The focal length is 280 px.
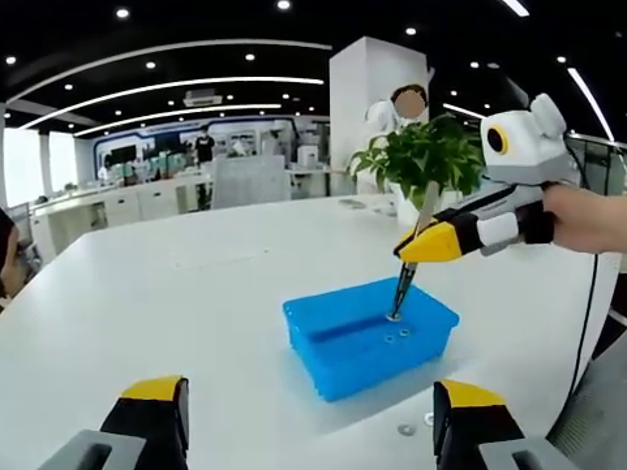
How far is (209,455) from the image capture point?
0.540ft

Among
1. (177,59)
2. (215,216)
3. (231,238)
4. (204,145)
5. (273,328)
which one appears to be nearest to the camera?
(273,328)

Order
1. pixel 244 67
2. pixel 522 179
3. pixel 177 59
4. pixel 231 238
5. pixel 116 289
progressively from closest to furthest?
pixel 522 179 → pixel 116 289 → pixel 231 238 → pixel 177 59 → pixel 244 67

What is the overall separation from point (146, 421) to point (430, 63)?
4.296 m

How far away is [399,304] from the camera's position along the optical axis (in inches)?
9.02

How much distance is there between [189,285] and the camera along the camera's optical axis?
462mm

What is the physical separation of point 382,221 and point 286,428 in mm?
724

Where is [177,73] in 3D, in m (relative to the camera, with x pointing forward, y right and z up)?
(3.551, -2.209, 2.681)

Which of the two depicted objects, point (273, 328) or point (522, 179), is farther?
point (273, 328)

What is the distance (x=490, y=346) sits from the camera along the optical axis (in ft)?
0.915

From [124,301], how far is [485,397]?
1.697 ft

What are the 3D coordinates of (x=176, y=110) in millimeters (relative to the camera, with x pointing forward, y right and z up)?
(4424, -2610, 2430)

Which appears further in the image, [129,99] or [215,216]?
[129,99]

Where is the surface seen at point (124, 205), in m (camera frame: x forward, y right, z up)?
(2.161, -1.792, 0.307)

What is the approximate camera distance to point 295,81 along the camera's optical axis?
14.790ft

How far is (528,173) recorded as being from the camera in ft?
0.562

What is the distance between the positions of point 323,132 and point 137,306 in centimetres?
503.0

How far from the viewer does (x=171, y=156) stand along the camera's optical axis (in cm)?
445.3

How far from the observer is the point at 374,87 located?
104.99 inches

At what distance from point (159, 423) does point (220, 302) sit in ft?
1.199

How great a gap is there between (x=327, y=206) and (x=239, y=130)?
4.334m

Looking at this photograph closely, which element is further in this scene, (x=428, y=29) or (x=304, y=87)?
(x=304, y=87)

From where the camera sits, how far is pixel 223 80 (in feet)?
13.249
